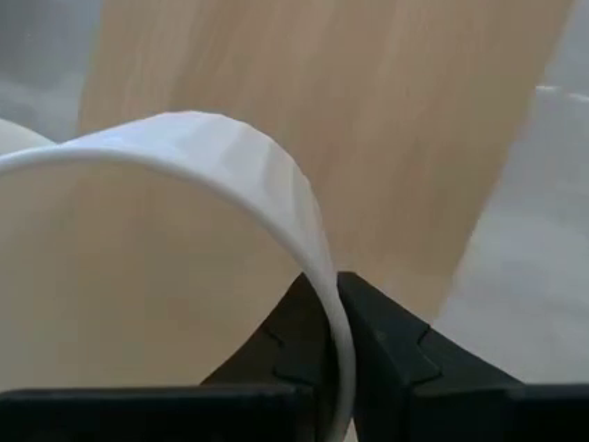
depth at the surface at 297,159	0.200m
the surface at 411,380 camera range	0.061m
the surface at 404,192 depth estimate	0.191m
